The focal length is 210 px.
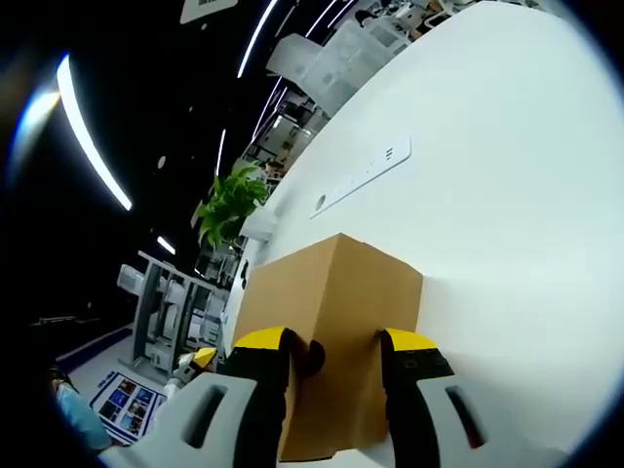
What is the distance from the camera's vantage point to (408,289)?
163 mm

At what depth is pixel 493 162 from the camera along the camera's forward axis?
141mm

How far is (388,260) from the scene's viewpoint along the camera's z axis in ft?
0.520

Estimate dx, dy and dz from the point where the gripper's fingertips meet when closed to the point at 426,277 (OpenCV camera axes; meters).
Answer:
(0.084, -0.018, 0.049)

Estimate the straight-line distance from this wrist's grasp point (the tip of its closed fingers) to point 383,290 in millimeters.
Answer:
40

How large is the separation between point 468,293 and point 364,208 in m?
0.221

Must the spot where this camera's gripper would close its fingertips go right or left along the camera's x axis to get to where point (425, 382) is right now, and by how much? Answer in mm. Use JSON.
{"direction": "right", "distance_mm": 26}

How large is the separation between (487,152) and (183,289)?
2.642 metres

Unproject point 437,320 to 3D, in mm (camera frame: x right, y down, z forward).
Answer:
(94, 70, 147)

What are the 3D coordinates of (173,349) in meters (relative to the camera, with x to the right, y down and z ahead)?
(-1.899, 1.379, 1.721)

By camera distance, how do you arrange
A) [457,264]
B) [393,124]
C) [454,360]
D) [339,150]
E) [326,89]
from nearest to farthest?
[454,360]
[457,264]
[393,124]
[339,150]
[326,89]

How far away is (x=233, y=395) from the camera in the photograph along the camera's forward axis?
50 millimetres

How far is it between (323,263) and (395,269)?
6.7cm

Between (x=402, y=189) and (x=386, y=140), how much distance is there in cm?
14.5

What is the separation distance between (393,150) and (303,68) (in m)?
5.563

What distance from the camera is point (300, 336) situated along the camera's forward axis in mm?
109

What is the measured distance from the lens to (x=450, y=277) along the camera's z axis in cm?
15.3

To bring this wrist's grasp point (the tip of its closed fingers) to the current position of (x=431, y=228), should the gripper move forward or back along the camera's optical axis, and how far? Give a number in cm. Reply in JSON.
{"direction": "forward", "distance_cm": 6.5}

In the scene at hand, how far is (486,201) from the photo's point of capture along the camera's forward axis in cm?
14.3

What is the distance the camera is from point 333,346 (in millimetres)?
111

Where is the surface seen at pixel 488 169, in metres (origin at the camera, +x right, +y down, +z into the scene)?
(0.159, -0.068, 0.146)

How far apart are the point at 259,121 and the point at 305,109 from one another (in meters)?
1.329

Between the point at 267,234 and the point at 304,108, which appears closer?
the point at 267,234

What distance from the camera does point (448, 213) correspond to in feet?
0.591

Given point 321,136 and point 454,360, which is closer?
point 454,360

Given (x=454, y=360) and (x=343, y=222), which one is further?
(x=343, y=222)

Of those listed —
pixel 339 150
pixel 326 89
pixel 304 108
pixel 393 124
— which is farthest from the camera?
pixel 304 108
